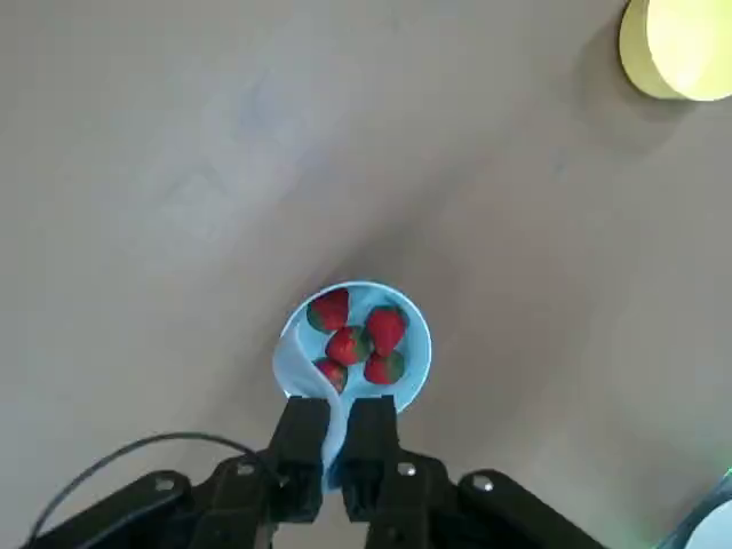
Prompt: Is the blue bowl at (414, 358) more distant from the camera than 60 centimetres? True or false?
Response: False.

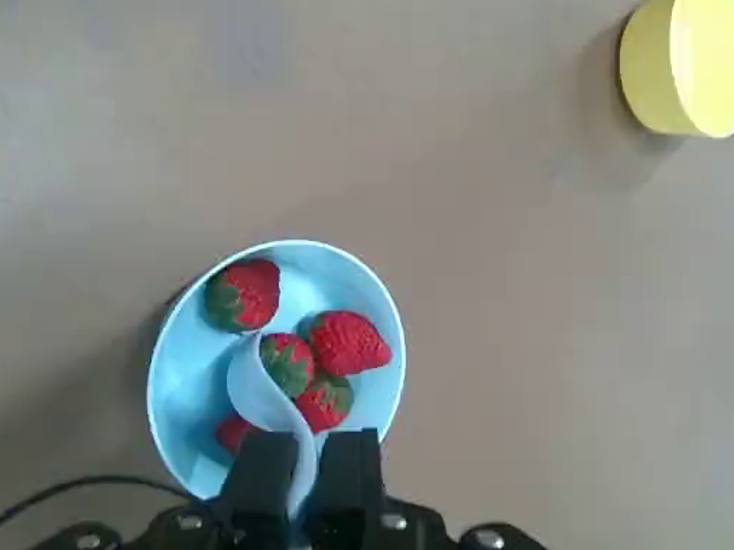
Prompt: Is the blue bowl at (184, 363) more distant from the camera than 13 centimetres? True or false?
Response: True.

